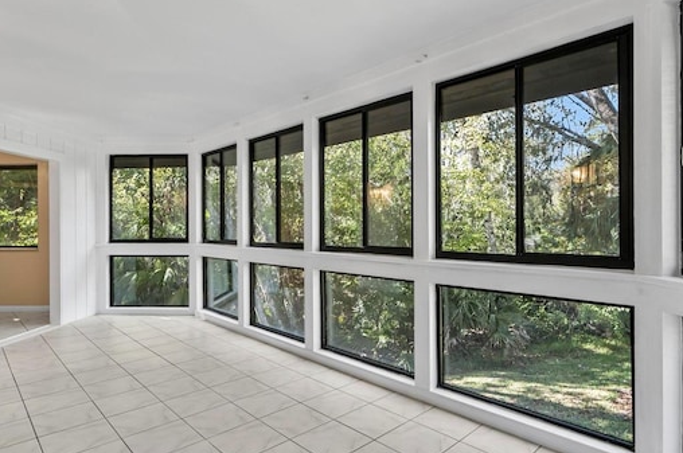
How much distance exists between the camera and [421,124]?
332cm

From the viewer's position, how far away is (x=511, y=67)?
2883mm

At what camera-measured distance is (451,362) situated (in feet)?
10.9

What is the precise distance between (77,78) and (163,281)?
3.64 metres

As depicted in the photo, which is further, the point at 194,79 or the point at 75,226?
the point at 75,226

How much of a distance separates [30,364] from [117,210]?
2844 mm

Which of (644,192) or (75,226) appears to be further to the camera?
(75,226)

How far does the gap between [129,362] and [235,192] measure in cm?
239

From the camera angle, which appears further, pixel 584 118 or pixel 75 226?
pixel 75 226

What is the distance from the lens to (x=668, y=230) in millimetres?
2176

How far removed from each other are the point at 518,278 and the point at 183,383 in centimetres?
294

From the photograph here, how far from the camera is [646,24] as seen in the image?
2212 mm

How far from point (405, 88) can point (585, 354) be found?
2.32m

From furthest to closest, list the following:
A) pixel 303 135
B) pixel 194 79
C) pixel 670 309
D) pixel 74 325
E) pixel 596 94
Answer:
pixel 74 325 > pixel 303 135 > pixel 194 79 > pixel 596 94 > pixel 670 309

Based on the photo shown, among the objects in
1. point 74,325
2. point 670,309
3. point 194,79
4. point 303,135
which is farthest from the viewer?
point 74,325

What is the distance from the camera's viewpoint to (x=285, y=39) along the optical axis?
300 centimetres

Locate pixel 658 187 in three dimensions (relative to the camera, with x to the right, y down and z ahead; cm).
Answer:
(162, -20, 218)

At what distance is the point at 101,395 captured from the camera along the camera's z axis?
11.6 feet

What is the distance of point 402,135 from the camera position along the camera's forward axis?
12.0ft

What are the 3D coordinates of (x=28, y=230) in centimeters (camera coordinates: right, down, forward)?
(-510, 6, 699)

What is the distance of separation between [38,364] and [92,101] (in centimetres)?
274

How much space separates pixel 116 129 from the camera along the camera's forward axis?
19.0 feet

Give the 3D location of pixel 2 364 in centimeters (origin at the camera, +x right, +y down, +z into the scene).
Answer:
(-342, 140, 433)
